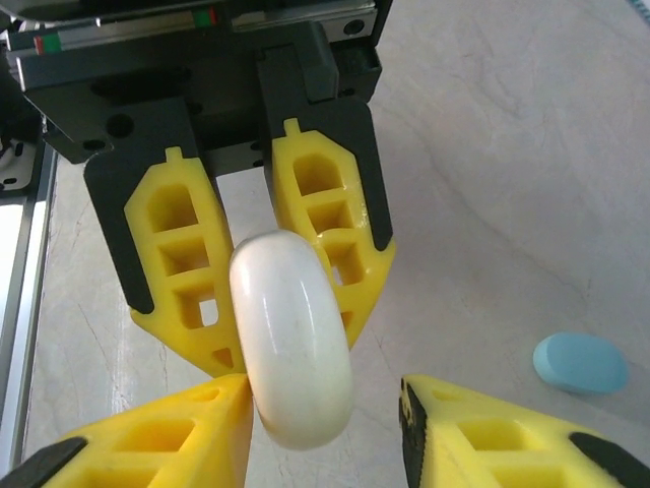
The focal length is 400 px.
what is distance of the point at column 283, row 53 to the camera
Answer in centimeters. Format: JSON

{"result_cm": 9.4}

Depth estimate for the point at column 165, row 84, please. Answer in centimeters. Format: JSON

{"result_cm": 9.6}

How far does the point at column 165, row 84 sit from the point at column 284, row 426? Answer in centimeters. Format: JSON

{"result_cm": 8.2}

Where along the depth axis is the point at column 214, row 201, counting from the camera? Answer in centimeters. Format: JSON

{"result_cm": 9.4}

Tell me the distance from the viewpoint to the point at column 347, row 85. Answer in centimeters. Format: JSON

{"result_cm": 12.6}

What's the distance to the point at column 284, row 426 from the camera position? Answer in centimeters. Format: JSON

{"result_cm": 7.3}

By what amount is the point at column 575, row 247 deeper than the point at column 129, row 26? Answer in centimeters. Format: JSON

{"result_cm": 26.8}

